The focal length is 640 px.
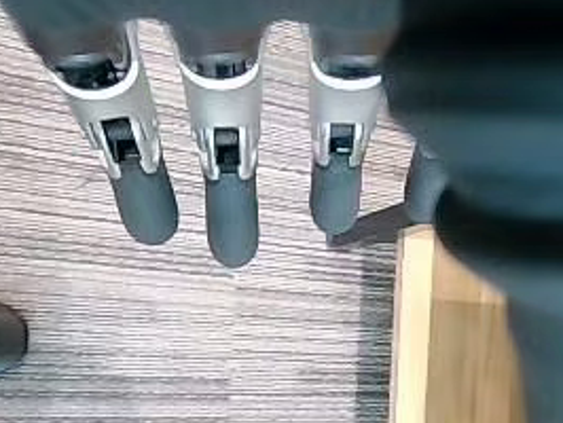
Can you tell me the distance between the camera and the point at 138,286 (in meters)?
0.55

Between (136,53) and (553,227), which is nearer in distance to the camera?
(553,227)

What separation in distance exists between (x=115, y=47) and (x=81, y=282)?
45.8cm

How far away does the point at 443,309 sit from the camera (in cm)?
54.6

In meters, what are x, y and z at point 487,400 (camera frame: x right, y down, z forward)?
(0.182, 0.165, 0.546)

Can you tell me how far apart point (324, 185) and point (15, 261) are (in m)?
0.41

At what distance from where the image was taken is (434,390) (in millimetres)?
537

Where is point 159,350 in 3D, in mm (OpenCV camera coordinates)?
(-108, 122, 551)

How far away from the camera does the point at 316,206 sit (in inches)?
7.00

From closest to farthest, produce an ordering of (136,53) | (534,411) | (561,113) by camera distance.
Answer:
(561,113)
(534,411)
(136,53)

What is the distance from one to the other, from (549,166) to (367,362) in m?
0.61

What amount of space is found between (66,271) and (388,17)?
0.50 meters

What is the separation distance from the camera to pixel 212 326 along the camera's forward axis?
575mm

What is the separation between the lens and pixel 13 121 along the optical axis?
0.53m

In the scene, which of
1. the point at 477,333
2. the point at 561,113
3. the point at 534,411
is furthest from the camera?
the point at 477,333

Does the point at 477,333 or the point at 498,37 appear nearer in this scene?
the point at 498,37

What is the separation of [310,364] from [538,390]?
55.5 centimetres

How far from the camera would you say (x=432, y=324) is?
54.7 cm

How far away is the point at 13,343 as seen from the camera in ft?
1.58

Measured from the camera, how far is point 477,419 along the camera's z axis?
0.54 meters

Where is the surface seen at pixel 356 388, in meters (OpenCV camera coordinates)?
(0.077, 0.178, 0.631)

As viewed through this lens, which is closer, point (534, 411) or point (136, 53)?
point (534, 411)

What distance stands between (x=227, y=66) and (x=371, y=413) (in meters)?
0.58
